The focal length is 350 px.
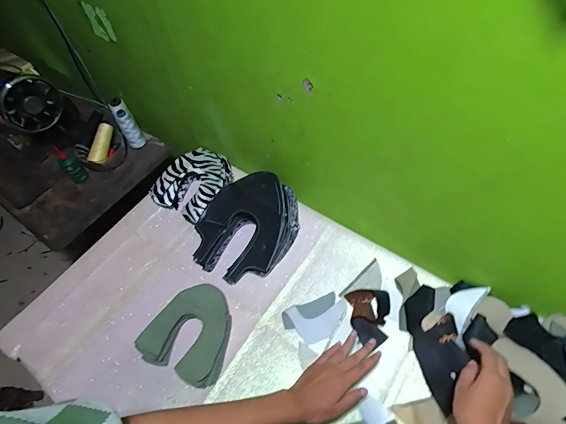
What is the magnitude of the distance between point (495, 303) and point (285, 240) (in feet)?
1.335

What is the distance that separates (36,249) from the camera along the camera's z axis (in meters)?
1.807

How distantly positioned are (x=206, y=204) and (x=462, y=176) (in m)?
0.532

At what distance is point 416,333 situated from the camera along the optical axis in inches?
25.23

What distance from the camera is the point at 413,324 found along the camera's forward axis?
25.52 inches

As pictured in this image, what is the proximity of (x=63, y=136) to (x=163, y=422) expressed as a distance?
894 mm

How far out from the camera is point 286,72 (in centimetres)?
55.9

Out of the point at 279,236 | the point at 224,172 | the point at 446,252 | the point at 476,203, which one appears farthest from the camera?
the point at 224,172

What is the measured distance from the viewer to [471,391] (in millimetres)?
458

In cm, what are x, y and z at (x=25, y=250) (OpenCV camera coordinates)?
(-131.9, 19.6, 180.1)

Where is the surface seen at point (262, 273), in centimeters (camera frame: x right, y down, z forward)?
(-4.4, 13.0, 74.7)

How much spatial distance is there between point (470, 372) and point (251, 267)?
1.398 ft

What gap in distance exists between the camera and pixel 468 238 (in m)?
0.606

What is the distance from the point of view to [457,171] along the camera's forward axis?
0.535m

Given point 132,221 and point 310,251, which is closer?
point 310,251

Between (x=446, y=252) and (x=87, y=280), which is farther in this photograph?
(x=87, y=280)

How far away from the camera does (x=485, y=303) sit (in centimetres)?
62.3

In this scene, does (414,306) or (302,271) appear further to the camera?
(302,271)

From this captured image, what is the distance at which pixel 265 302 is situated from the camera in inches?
28.38

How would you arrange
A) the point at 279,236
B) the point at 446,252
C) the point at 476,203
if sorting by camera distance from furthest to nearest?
1. the point at 279,236
2. the point at 446,252
3. the point at 476,203

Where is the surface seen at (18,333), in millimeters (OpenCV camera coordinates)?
(-552, 254, 734)

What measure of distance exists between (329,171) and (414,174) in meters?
0.176

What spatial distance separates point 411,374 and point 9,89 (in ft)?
3.607
